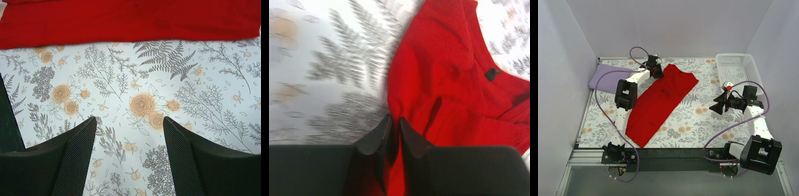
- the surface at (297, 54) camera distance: 111 mm
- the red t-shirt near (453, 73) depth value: 157 mm
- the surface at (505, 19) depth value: 195 mm
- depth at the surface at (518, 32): 210 mm
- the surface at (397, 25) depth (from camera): 138 mm
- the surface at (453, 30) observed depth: 146 mm
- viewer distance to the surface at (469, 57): 155 mm
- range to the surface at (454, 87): 162 mm
